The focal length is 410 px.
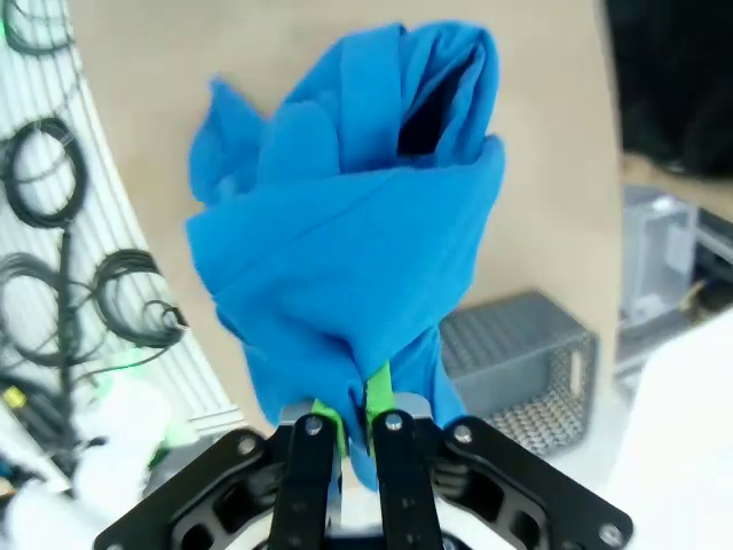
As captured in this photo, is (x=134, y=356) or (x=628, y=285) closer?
(x=134, y=356)

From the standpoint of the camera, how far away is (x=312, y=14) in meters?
0.354

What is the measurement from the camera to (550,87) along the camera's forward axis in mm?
414

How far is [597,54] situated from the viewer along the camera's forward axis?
397 mm

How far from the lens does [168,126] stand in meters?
0.385

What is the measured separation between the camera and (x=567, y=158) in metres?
0.457

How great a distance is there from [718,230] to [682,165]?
148.7 centimetres

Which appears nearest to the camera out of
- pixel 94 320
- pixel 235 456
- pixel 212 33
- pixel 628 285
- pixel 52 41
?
pixel 235 456

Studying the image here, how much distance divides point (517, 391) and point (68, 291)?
753 mm

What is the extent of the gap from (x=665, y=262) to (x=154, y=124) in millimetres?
2061

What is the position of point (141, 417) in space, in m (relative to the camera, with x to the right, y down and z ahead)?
(-0.412, 0.238, 0.661)

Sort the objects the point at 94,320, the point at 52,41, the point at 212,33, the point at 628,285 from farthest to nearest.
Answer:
the point at 628,285
the point at 94,320
the point at 52,41
the point at 212,33

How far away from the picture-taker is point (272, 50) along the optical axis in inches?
14.42

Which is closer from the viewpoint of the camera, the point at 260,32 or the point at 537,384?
the point at 260,32

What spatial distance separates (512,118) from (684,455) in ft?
3.671

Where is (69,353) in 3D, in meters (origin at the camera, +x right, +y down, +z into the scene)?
(-0.538, 0.119, 0.613)

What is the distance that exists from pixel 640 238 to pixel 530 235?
1.312 meters

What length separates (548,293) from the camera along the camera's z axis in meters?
0.543

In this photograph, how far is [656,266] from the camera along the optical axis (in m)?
1.621

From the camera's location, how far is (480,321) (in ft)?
1.633

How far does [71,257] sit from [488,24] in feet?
2.259

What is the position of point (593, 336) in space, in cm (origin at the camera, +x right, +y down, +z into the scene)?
(26.5, 5.7, 43.4)

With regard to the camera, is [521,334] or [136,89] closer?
[136,89]
